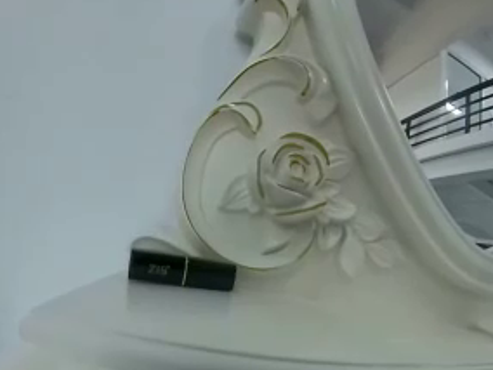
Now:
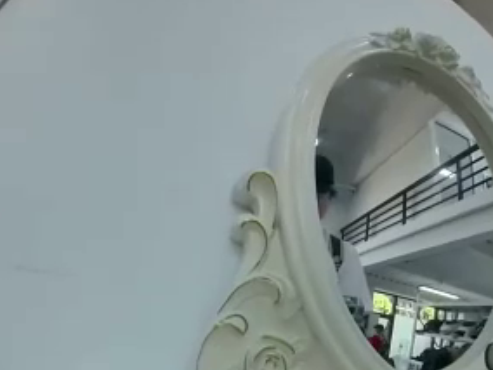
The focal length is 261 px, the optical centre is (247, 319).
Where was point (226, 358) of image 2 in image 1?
[228, 166]
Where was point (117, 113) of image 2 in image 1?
out of view
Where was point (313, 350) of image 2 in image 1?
[352, 170]
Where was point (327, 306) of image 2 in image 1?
[373, 110]
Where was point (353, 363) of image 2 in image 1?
[404, 194]
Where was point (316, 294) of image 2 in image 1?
[358, 90]
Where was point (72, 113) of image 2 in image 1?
out of view
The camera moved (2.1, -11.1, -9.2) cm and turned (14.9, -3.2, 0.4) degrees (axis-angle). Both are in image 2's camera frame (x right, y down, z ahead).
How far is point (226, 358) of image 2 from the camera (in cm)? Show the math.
Match in image 1: (228, 166)
Lens distortion: too large to triangulate
Depth ≈ 29.5 cm
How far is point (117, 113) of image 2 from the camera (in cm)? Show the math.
Match in image 1: out of view, so can't triangulate
Depth ≈ 30.6 cm
